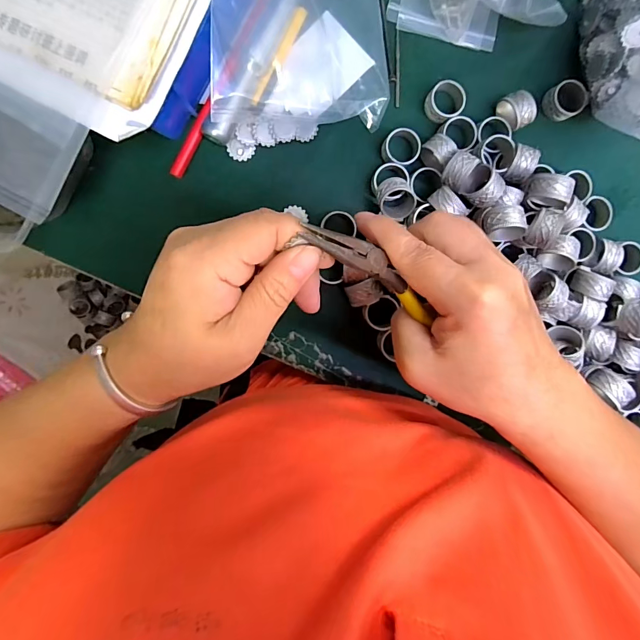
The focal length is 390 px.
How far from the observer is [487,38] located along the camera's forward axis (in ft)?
0.907

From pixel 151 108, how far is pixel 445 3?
0.234 meters

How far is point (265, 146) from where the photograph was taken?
0.933 ft

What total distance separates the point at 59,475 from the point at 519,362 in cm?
22.6

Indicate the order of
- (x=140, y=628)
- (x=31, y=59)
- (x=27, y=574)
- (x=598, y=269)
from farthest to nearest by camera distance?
(x=598, y=269) → (x=31, y=59) → (x=27, y=574) → (x=140, y=628)

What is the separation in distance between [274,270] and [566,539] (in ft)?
0.604

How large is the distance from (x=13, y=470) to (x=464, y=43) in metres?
0.395

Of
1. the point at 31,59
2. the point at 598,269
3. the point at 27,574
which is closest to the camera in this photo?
the point at 27,574

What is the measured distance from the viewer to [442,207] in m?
0.265

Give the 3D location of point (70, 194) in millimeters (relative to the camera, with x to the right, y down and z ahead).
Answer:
(-183, -97, 287)

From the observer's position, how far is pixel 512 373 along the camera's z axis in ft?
0.608

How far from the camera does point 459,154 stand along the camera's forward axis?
0.259m

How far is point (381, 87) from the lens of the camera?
0.277m

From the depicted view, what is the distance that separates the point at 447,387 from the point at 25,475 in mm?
205

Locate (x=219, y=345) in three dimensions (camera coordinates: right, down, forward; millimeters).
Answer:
(-42, 9, 172)

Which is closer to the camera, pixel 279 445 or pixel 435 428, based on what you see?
pixel 279 445

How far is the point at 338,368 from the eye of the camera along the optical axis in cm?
32.4

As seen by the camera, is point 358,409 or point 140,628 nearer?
point 140,628

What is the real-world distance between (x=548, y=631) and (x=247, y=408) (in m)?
0.151

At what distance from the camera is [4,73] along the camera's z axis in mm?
191

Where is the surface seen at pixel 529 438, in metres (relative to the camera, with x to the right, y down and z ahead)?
(0.106, 0.056, 0.201)

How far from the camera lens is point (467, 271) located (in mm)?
178

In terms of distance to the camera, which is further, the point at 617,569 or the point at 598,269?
the point at 598,269
